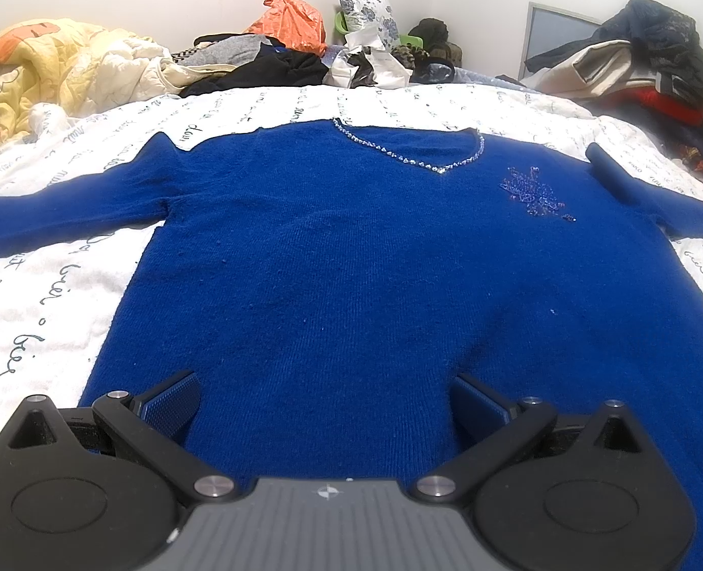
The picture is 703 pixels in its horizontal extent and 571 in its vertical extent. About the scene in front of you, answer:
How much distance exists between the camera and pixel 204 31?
1.647 m

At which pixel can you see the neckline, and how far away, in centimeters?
(412, 150), 36.7 centimeters

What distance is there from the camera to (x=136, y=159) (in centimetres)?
31.7

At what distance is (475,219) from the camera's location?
261 mm

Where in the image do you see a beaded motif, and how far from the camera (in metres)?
(532, 194), 0.312 metres

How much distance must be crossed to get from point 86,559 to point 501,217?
11.53 inches

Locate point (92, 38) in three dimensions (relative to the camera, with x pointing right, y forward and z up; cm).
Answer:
(-58.3, 57.9, 57.7)

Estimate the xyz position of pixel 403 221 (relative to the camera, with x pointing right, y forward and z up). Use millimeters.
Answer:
(35, 250, 43)

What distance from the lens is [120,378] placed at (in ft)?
0.451

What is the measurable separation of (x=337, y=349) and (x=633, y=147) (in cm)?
76.4

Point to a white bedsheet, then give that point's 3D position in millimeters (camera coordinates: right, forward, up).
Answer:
(26, 303), at (-199, 169, -11)

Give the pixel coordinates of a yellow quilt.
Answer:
[26, 69]

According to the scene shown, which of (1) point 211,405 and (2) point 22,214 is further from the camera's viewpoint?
(2) point 22,214

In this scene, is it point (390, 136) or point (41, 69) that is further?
point (41, 69)

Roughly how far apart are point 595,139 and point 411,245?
0.575 m

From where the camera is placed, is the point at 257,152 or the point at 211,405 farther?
the point at 257,152

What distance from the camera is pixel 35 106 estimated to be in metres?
0.427

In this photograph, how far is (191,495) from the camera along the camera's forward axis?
0.055m

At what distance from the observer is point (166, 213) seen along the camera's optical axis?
24.6 cm

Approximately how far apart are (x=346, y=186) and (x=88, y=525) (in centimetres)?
27.6

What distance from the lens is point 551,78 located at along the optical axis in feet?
4.554
